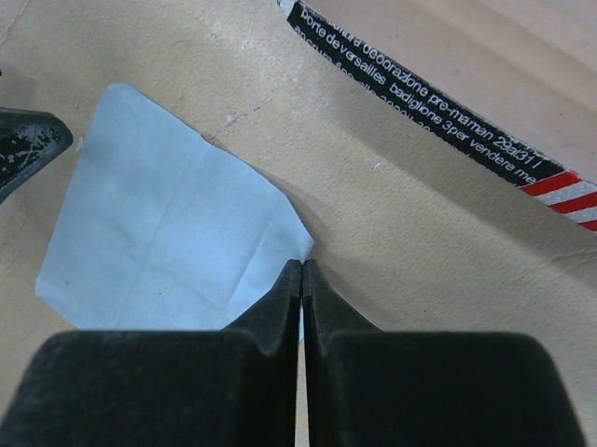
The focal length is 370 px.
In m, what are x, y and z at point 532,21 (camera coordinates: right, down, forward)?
(0.075, -0.068, 0.120)

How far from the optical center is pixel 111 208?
0.179 m

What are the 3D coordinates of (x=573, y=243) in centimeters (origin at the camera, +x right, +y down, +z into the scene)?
(9.9, 0.6, 13.4)

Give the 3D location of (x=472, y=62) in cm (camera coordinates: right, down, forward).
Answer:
(5.9, -5.8, 12.7)

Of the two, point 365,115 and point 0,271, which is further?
point 0,271

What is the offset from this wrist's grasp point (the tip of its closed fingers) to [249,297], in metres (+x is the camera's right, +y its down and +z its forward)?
(-0.025, 0.017, 0.023)

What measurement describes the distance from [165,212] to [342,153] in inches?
3.46

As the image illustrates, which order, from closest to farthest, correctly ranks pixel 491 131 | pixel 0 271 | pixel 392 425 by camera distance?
pixel 392 425 < pixel 491 131 < pixel 0 271

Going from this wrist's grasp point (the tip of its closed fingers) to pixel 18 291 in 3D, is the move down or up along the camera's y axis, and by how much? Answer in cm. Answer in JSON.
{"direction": "down", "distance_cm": 2.1}

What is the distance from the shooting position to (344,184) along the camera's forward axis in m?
0.149

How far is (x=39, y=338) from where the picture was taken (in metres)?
0.215

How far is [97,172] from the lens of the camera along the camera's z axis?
0.576ft

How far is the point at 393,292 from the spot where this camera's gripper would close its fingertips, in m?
0.041

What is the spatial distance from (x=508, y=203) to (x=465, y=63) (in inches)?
2.09

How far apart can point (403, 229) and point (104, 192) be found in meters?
0.142

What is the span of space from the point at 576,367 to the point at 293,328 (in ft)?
0.438

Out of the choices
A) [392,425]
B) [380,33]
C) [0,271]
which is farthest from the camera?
[0,271]

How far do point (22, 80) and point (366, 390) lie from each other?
215 mm

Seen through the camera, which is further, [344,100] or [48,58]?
[48,58]

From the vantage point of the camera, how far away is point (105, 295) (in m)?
0.194

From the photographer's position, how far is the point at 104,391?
0.031 meters

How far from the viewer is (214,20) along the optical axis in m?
0.144

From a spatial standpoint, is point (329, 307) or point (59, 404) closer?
point (59, 404)

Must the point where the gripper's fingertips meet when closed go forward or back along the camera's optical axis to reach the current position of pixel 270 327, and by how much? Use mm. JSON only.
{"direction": "back", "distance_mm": 69}

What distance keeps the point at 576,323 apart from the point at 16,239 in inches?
10.75

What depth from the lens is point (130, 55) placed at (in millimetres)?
156

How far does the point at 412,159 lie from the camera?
0.140m
